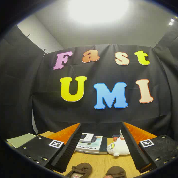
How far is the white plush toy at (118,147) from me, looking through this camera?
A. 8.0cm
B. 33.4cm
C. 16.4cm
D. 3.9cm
B. 33.4cm
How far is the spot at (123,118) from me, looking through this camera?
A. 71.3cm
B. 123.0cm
A. 71.3cm
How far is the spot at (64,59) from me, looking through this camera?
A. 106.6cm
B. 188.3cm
A. 106.6cm
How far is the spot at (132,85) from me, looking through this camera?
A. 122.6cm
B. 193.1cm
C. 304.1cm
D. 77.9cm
D. 77.9cm
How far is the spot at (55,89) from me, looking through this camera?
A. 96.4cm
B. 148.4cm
A. 96.4cm
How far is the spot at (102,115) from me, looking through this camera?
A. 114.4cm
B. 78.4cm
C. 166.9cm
B. 78.4cm
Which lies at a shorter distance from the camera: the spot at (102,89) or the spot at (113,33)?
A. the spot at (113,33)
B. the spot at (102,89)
B. the spot at (102,89)
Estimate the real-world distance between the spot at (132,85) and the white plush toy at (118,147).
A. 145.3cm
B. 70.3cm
B. 70.3cm
